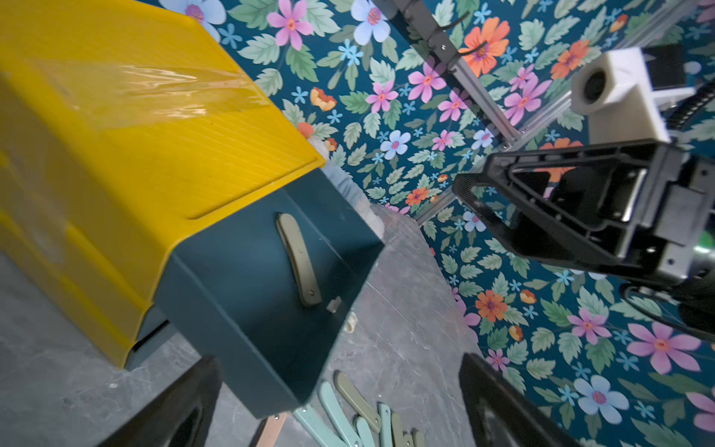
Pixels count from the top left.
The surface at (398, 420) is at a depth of 41.5 centimeters.
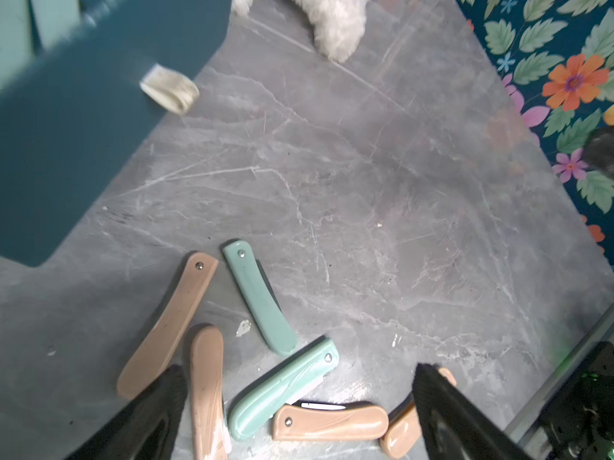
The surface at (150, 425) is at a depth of 6.7 centimeters.
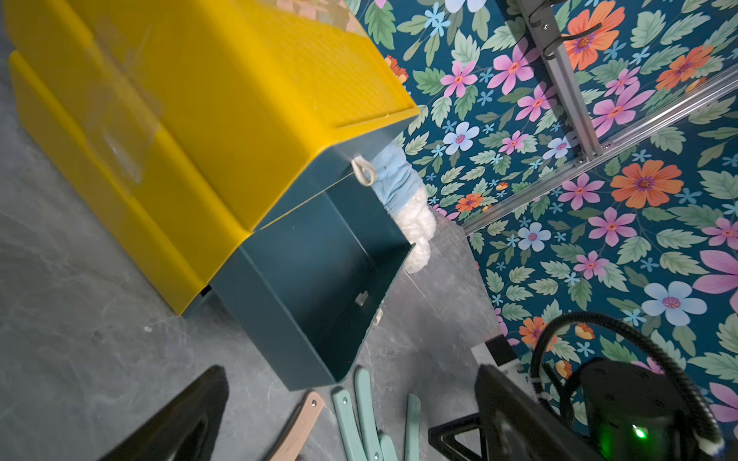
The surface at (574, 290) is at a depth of 70.1 centimeters.
